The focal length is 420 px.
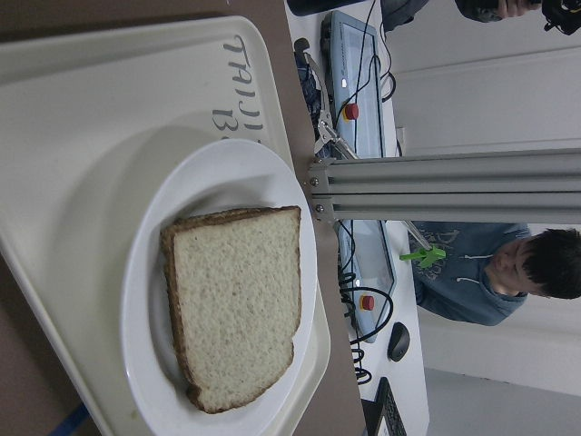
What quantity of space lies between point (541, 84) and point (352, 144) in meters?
1.714

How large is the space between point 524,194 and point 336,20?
504mm

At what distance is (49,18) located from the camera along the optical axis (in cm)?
21.7

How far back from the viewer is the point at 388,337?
1090 millimetres

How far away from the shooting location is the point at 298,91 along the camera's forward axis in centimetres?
44.6

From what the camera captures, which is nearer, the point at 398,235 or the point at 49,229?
the point at 49,229

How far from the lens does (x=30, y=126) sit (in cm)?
21.0

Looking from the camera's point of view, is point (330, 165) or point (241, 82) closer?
point (241, 82)

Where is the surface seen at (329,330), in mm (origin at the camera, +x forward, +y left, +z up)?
(497, -45, -129)

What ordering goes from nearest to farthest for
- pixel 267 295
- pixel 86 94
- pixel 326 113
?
pixel 86 94 < pixel 267 295 < pixel 326 113

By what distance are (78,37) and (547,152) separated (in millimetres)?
358

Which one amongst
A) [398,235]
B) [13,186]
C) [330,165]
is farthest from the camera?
[398,235]

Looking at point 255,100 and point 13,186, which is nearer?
point 13,186

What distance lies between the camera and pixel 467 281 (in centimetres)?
142.4

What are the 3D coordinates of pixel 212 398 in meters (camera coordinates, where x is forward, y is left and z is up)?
(0.287, 0.053, -0.121)

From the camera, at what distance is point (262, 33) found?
0.390m

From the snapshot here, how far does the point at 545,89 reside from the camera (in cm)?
200.7

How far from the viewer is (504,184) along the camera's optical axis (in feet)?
1.236

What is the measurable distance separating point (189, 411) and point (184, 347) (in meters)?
0.079

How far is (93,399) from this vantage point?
0.770 feet

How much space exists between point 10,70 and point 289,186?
21.8cm

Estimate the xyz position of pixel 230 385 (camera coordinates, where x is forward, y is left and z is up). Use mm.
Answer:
(296, 43, -116)

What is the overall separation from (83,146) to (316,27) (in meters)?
0.583
